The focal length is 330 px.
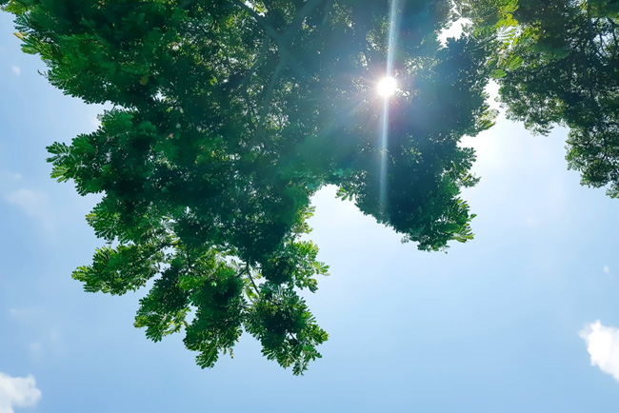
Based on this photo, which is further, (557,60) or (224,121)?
(557,60)

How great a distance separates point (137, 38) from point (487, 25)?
30.5 feet

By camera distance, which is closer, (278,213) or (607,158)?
(278,213)

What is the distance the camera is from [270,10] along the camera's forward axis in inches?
451

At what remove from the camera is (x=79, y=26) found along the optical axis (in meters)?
8.14

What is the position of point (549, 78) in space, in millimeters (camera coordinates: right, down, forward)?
(10706, -5726, 14945)

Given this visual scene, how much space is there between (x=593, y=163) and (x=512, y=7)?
32.6ft

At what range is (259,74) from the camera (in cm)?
1184

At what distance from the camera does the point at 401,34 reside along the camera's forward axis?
949 centimetres

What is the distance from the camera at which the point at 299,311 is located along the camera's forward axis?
10.2 metres

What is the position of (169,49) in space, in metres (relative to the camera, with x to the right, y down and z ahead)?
(-4.25, -4.81, 10.20)

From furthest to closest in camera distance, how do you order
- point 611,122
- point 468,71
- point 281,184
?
point 611,122, point 281,184, point 468,71

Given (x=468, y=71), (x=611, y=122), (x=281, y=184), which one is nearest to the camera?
(x=468, y=71)

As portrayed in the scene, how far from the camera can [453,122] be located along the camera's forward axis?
9.20 m

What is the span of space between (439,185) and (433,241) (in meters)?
1.56

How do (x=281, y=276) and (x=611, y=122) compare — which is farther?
(x=611, y=122)

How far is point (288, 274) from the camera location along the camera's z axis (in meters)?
10.3

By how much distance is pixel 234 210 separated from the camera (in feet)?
35.0

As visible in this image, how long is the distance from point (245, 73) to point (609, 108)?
14965mm

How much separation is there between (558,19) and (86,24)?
15936 mm

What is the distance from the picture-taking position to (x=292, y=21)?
35.5 ft

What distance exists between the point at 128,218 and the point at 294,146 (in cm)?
501

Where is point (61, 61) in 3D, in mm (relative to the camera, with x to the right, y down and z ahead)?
(-5977, -3499, 8055)
